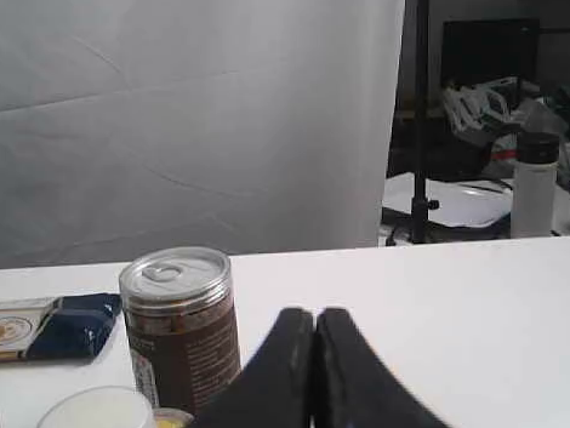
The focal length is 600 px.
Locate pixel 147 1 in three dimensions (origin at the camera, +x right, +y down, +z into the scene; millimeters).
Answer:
(-217, -335, 958)

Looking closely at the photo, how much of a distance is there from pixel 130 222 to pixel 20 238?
194mm

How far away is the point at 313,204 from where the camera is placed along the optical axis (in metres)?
1.089

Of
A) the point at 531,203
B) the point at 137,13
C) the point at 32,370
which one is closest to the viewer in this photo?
the point at 32,370

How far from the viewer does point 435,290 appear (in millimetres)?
609

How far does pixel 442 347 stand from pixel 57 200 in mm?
781

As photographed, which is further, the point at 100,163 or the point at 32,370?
the point at 100,163

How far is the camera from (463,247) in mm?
699

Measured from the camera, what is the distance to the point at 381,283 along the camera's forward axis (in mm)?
629

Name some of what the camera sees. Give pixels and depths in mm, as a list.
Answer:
- blue packet [52, 323]: 555 mm
- dark can [178, 329]: 380 mm

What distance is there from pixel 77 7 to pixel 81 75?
0.343 ft

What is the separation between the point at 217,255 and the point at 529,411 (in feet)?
0.835

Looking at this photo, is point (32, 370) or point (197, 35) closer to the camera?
point (32, 370)

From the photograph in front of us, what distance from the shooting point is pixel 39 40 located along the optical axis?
3.191 feet

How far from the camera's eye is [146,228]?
3.591ft

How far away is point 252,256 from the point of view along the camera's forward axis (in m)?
0.712

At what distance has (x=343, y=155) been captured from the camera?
1056mm

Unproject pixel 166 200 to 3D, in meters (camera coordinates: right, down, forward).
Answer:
(-0.211, -0.024, 1.078)
